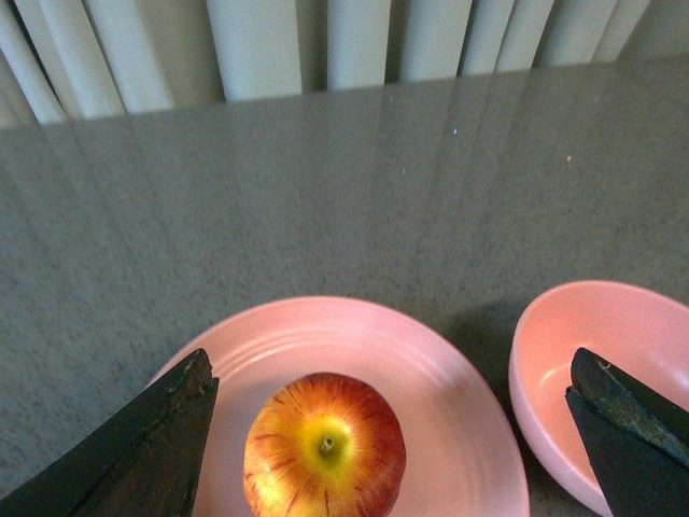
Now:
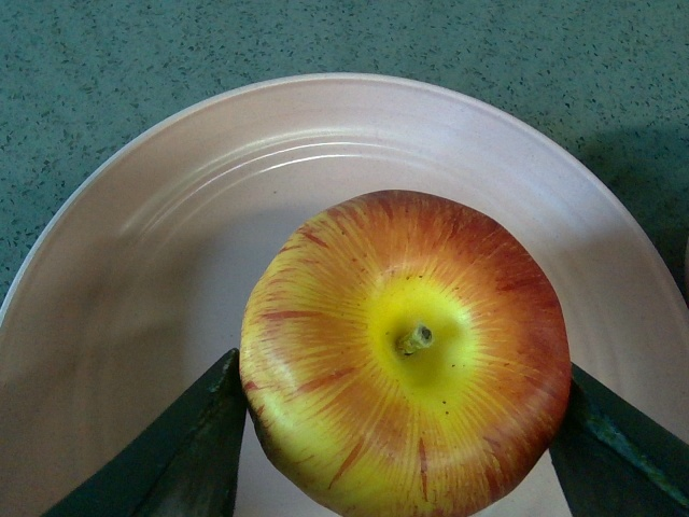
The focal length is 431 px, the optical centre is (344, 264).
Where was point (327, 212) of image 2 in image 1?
[285, 386]
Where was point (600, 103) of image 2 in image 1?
[468, 290]
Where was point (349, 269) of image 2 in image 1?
[293, 414]
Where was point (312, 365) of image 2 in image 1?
[276, 458]
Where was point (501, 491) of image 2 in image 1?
[365, 513]
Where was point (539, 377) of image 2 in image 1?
[382, 458]
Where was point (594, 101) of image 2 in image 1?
[464, 289]
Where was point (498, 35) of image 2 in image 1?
[401, 252]
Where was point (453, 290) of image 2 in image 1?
[343, 419]
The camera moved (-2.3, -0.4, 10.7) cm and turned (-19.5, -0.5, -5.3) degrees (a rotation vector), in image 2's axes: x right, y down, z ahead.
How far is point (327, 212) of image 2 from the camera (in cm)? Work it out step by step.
In image 1: (285, 386)
Lens distortion: small
With the camera's turn undone = (285, 386) rotated by (19.5, 0.5, 5.3) degrees = (287, 231)
Disparity in x = 287 - 327 = -40 px
Pixels from centre = 287 - 344 = -57 px
Depth = (focal length * move right - pixels from centre * move ahead) / disparity = (431 * (-2.3) - (-57) * 10.7) / (-40) = (-991.3 - (-609.9)) / (-40) = -381.4 / (-40) = 9.5 cm
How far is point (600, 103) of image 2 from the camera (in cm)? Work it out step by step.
In image 1: (468, 290)
Lens distortion: small
With the camera's turn undone = (468, 290) rotated by (19.5, 0.5, 5.3) degrees = (480, 152)
Disparity in x = 480 - 600 = -120 px
Pixels from centre = 480 - 344 = 136 px
Depth = (focal length * move right - pixels from centre * move ahead) / disparity = (431 * (-2.3) - 136 * 10.7) / (-120) = (-991.3 - 1455.2) / (-120) = -2446.5 / (-120) = 20.4 cm
